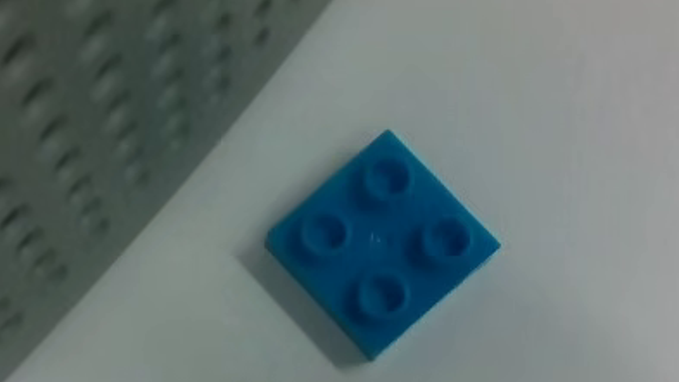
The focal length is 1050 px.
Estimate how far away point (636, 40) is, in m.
0.210
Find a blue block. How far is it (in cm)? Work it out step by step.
Location: (380, 242)
Endpoints: (319, 299), (443, 185)
Size in the image = √((443 - 319)² + (299 - 185)²) = 168 px
Actual size ≈ 3.2 cm
Distance = focal length × actual size / size in the image = 1050 × 3.2 / 168 = 20.0 cm
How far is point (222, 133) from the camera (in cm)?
19.4
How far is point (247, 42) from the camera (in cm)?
16.8
